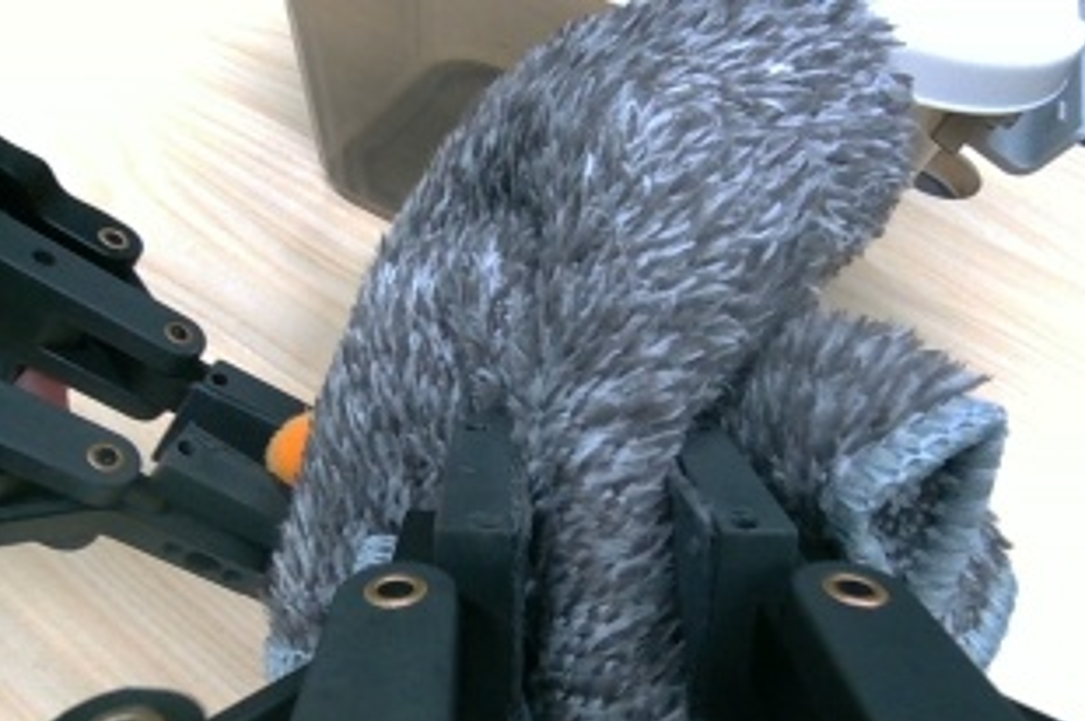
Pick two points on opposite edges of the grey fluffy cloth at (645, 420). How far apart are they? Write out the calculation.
Real span ≈ 8.3 cm
Edges: (320, 420), (1006, 420)
Span in the image = 1006 - 320 = 686 px
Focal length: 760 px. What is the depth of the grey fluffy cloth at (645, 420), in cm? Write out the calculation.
Depth = focal length * real span / span in the image = 760 * 8.3 / 686 = 9.2 cm
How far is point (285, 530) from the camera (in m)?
0.103
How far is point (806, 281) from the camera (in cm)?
9.3
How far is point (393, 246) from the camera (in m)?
0.103
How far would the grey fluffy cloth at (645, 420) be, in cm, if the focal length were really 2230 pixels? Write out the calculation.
Depth = focal length * real span / span in the image = 2230 * 8.3 / 686 = 27.0 cm
